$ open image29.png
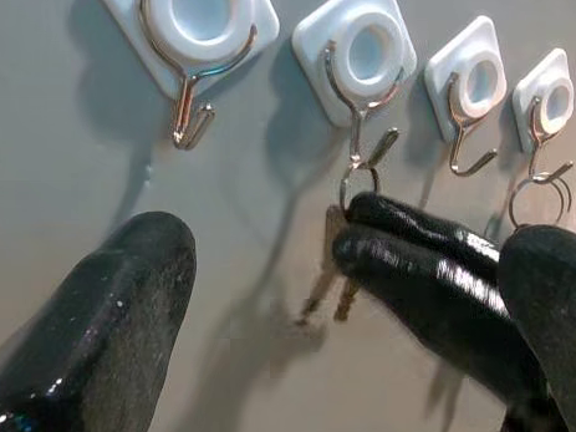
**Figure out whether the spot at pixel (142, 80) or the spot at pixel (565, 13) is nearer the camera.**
The spot at pixel (142, 80).

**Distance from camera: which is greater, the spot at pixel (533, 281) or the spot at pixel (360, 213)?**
The spot at pixel (360, 213).

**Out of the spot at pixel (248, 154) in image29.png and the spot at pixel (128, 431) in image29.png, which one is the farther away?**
The spot at pixel (248, 154) in image29.png.

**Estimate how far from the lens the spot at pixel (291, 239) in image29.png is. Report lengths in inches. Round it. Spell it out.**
Seven inches.

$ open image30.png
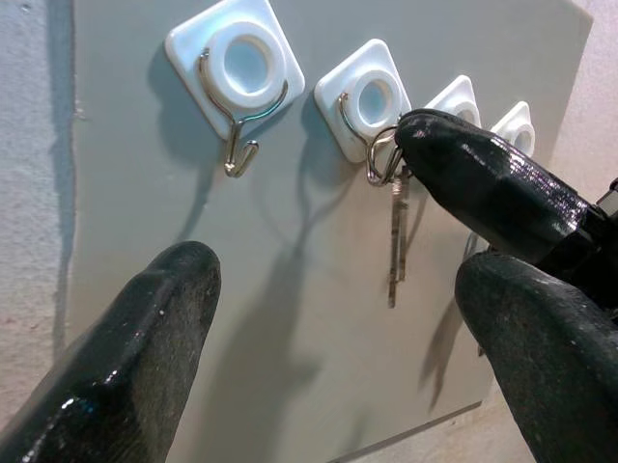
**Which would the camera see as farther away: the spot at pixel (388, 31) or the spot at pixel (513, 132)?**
The spot at pixel (513, 132).

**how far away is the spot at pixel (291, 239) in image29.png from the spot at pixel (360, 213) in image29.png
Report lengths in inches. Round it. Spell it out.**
One inch.

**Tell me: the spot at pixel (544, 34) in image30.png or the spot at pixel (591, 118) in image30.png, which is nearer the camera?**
The spot at pixel (544, 34) in image30.png.

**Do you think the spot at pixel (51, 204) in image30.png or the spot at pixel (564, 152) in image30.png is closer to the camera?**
The spot at pixel (51, 204) in image30.png.

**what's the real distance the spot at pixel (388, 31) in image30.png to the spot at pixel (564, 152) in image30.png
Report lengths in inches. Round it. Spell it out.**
Eight inches.

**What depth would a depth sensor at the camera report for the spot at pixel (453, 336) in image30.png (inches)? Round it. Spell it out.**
Ten inches.

